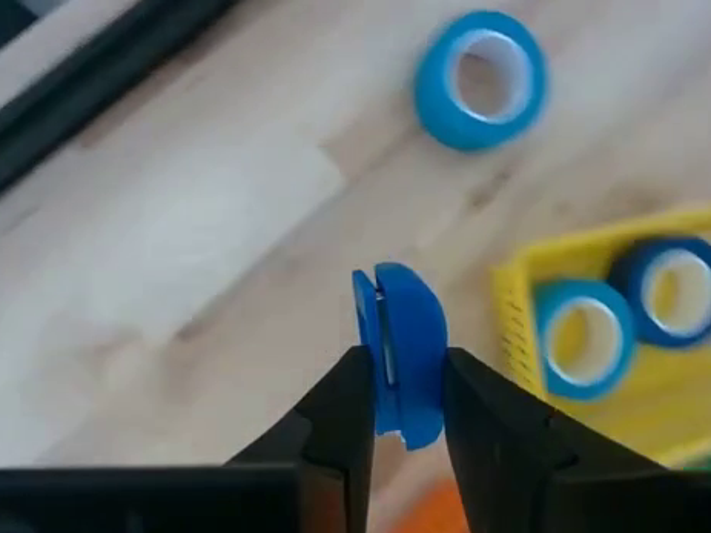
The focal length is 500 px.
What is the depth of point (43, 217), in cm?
21.8
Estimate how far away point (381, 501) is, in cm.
25.9
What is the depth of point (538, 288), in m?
0.254
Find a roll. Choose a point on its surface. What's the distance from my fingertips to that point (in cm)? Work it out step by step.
Where the fingertips would meet: at (413, 368), depth: about 11.0 cm
Roll: at (484, 36), depth: about 22.8 cm
Forward = object depth - fingertip depth = 22.8 - 11.0 = 11.8 cm
Right of the fingertips: about 4.4 cm
Down from the fingertips: about -13.2 cm
Straight-line distance = sqrt(forward^2 + right^2 + down^2) = sqrt(11.8^2 + 4.4^2 + (-13.2)^2) = 18.2 cm
